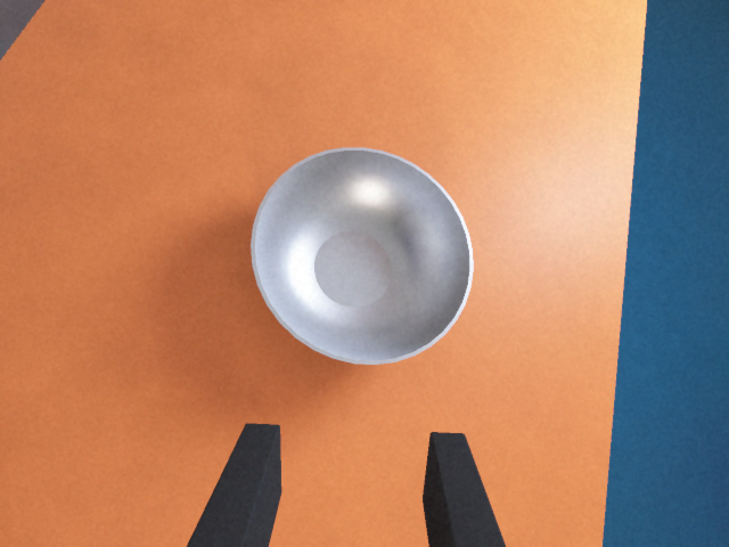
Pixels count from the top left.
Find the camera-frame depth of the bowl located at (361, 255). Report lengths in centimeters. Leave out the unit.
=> 39.9
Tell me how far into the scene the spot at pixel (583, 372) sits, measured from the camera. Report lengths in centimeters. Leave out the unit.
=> 42.6
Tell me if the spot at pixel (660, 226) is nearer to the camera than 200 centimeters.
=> Yes.
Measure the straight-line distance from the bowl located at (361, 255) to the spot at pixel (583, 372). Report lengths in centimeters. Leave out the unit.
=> 25.2
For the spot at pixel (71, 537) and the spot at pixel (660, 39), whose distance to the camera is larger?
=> spot at pixel (660, 39)
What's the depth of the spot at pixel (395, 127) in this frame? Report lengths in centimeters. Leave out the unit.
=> 45.2
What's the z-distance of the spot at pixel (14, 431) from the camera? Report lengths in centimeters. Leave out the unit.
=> 30.5
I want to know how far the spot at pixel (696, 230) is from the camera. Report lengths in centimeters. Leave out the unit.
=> 161.2
